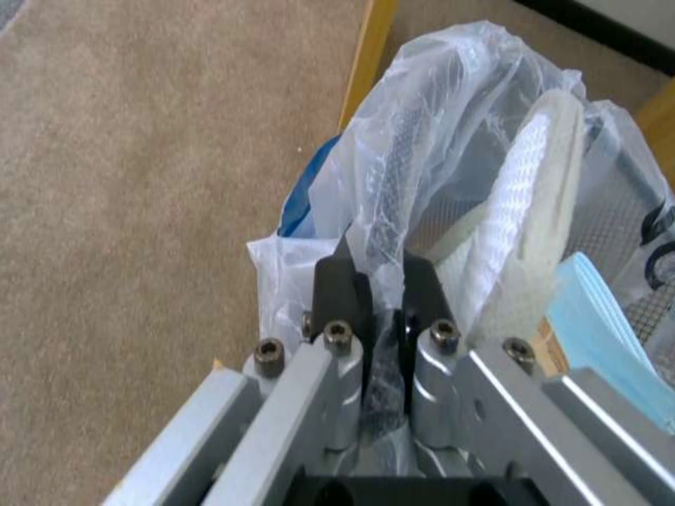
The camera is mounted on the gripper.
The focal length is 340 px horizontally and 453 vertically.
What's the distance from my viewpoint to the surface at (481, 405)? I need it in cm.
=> Roughly 8.2 centimetres.
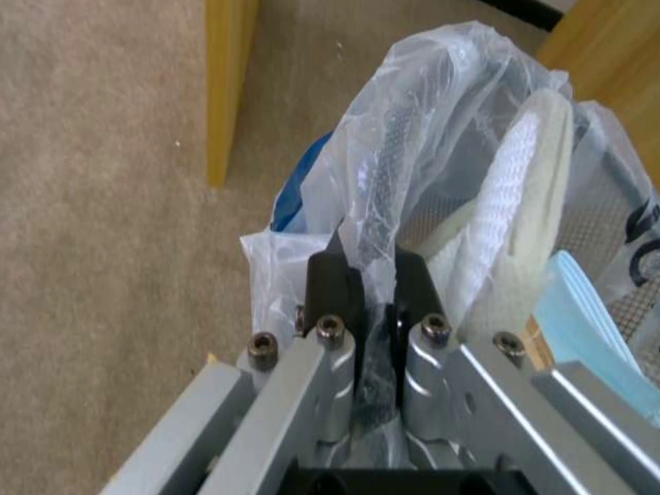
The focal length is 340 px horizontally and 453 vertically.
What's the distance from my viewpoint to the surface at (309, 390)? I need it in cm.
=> Roughly 7.7 centimetres.
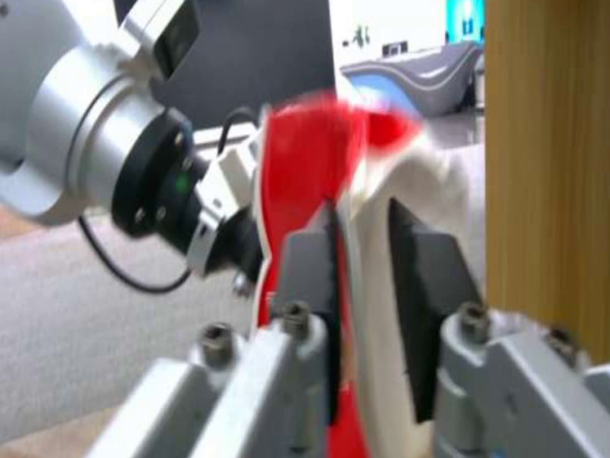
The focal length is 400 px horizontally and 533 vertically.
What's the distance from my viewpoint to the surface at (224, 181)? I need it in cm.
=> Roughly 25.5 centimetres.
